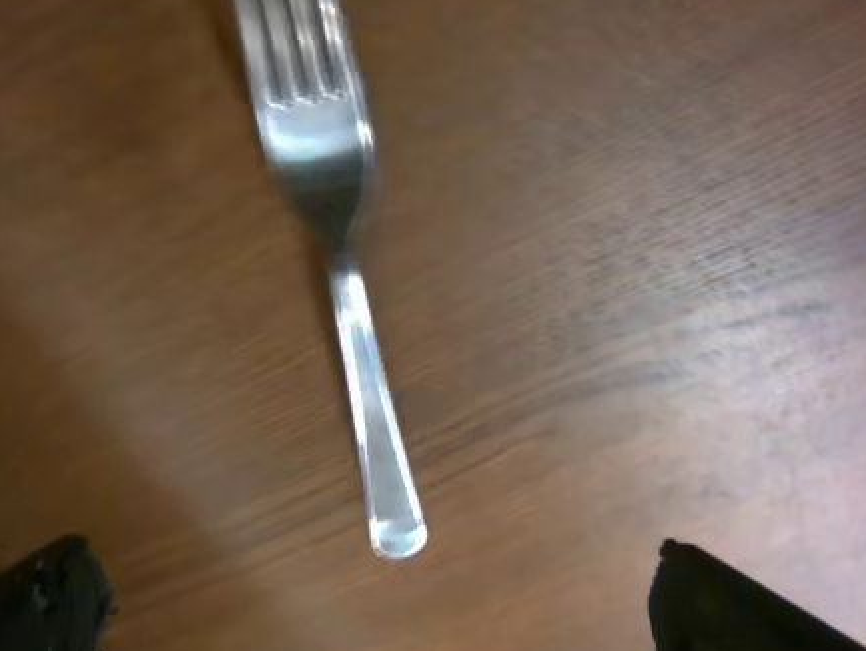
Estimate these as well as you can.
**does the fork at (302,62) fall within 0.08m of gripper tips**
no

